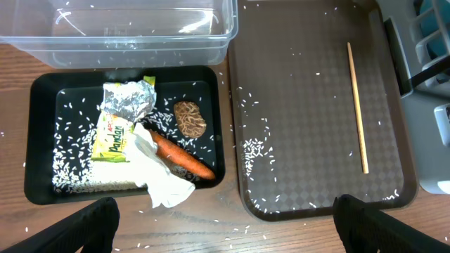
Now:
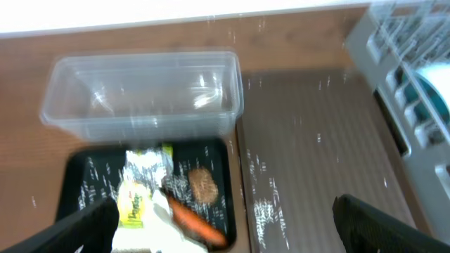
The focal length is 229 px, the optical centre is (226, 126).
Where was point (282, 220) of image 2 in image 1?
[271, 156]
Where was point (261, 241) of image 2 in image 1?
[249, 176]
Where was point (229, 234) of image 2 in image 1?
[217, 169]
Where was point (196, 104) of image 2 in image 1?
[182, 28]
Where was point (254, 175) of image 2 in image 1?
[245, 110]
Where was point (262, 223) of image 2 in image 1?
[251, 159]
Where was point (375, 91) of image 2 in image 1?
[387, 21]
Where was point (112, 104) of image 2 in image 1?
[81, 23]
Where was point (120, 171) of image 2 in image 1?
[97, 102]
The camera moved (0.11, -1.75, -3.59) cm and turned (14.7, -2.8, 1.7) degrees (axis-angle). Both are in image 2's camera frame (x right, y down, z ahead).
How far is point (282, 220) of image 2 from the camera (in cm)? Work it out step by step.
Match in image 1: (271, 156)
Lens distortion: small
Without the rotation = (271, 156) rotated by (-14.7, 2.8, -1.7) degrees = (288, 218)
Parallax in x = 288 - 282 = 6 px, too small to triangulate
Estimated depth ≈ 38.2 cm
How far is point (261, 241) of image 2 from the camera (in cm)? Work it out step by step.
Match in image 1: (249, 176)
Lens distortion: small
Without the rotation = (249, 176) rotated by (-14.7, 2.8, -1.7) degrees = (266, 242)
Parallax in x = 266 - 261 = 5 px, too small to triangulate
Estimated depth ≈ 36.7 cm
